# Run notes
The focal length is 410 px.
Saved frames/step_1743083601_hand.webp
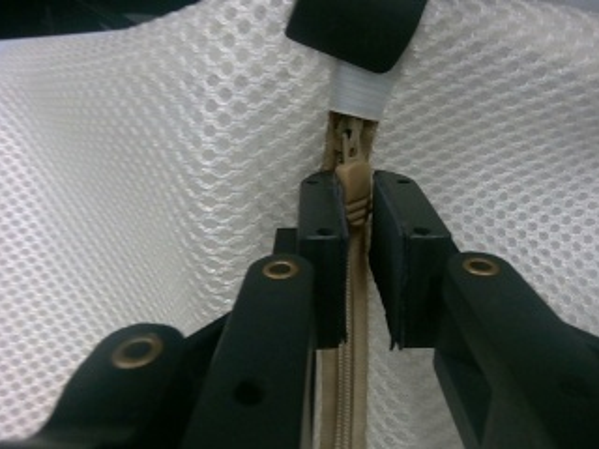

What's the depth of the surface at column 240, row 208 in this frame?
About 12.8 cm.
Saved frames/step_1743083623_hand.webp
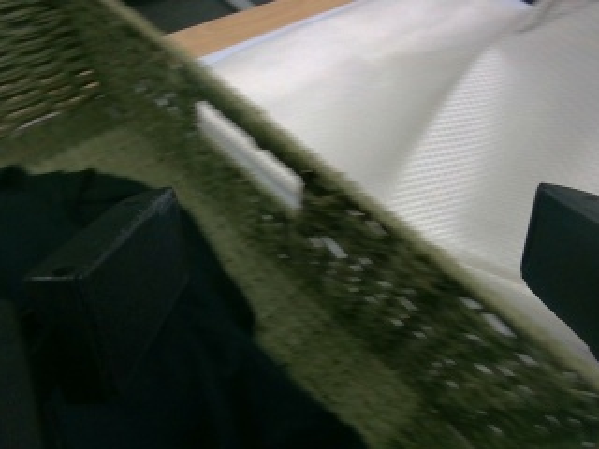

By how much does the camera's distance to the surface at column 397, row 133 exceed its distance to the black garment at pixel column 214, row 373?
About 15.9 cm.
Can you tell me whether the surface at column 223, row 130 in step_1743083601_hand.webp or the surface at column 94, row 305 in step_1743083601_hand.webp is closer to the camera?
The surface at column 223, row 130 in step_1743083601_hand.webp.
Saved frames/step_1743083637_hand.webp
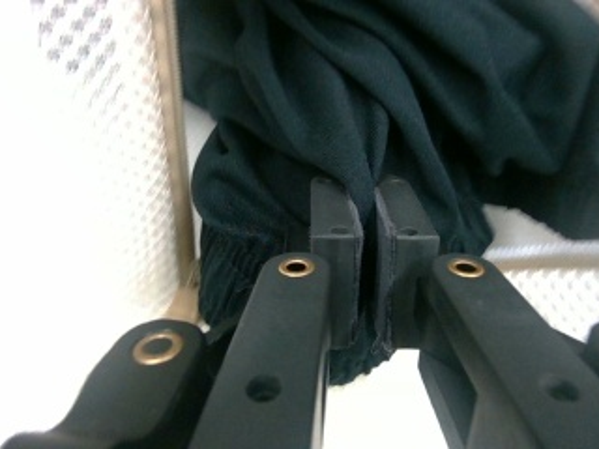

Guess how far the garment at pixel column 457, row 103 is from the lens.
About 11.4 cm.
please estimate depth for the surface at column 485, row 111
About 11.4 cm.
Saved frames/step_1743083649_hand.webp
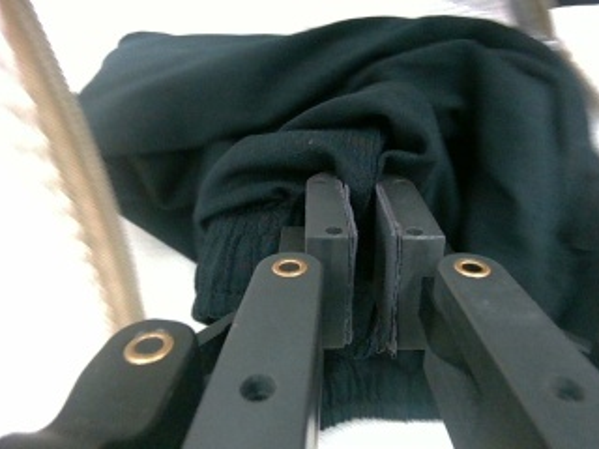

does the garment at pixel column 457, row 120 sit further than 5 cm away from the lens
Yes.
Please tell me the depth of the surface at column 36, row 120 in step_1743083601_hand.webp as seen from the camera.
About 16.9 cm.
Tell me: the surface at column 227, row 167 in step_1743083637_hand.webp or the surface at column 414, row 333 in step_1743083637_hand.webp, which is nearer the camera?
The surface at column 414, row 333 in step_1743083637_hand.webp.
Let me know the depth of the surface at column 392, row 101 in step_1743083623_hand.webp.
About 37.6 cm.
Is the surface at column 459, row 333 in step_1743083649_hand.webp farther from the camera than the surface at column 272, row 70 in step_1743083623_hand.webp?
No.
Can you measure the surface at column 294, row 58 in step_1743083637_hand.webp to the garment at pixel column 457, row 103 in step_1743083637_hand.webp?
About 4.8 cm.
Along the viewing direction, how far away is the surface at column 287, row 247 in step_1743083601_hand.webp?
About 9.4 cm.
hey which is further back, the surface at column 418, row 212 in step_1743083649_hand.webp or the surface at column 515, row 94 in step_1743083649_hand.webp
The surface at column 515, row 94 in step_1743083649_hand.webp.
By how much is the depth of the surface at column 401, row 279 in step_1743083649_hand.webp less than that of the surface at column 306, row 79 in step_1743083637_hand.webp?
2.7 cm.
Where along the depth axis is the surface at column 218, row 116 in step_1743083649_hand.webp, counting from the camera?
About 12.8 cm.
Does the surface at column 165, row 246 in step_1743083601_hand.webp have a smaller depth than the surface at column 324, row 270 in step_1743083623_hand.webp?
Yes.
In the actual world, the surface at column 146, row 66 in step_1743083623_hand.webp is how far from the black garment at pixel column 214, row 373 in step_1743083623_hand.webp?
About 17.5 cm.
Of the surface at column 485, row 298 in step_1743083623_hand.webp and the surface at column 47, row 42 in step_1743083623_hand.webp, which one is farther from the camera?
The surface at column 47, row 42 in step_1743083623_hand.webp.
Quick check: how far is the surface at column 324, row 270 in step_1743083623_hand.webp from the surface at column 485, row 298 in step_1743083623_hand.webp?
About 9.8 cm.
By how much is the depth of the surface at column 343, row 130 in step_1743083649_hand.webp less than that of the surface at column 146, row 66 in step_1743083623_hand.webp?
13.5 cm.
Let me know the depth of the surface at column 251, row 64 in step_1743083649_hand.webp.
About 12.3 cm.
